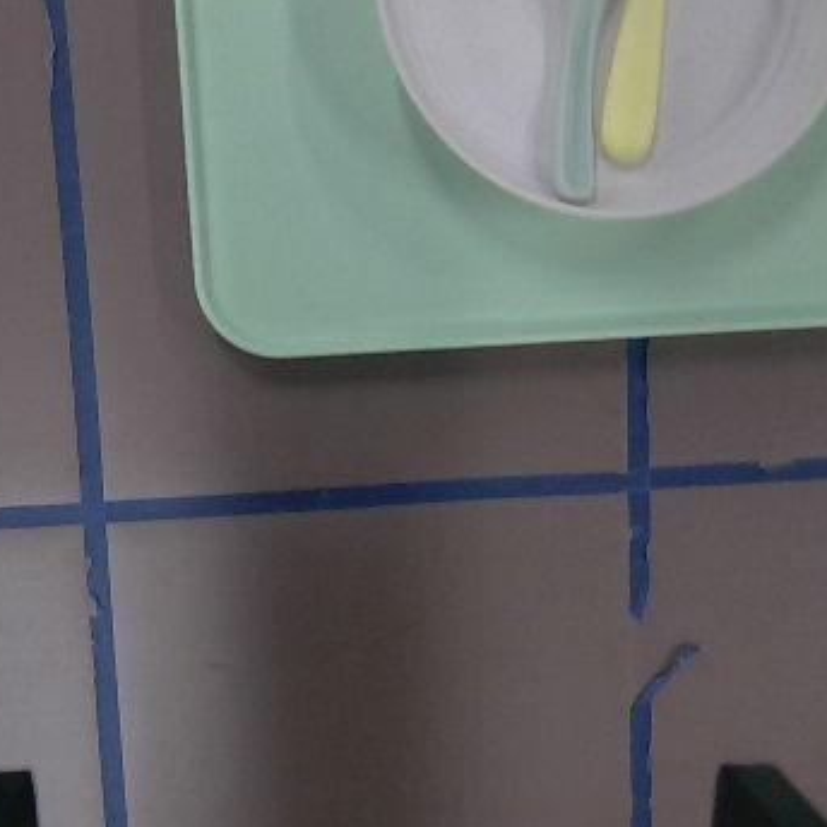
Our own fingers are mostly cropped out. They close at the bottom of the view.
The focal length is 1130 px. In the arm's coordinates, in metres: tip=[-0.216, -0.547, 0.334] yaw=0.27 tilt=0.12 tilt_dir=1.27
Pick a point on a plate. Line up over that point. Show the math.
Plate: at (765, 25)
Going straight down, the gripper lands at: (286, 532)
Error right in the picture ≈ 0.208 m
Error up in the picture ≈ 0.213 m
Picture right, in the arm's axes = (cos(yaw), sin(yaw)) = (cos(0.27), sin(0.27)) = (0.964, 0.267)
Picture up, in the arm's axes = (-sin(yaw), cos(yaw)) = (-0.267, 0.964)
Move = error right × picture right + error up × picture up = 0.208 × (0.964, 0.267) + 0.213 × (-0.267, 0.964) = (0.144, 0.261) m
Target = tip + move = (-0.216, -0.547) + (0.144, 0.261) = (-0.072, -0.286) m
Length of the move = √(0.144² + 0.261²) = 0.298 m
Lined up already (within 0.02 m)? 0.298 ≥ 0.02, so no
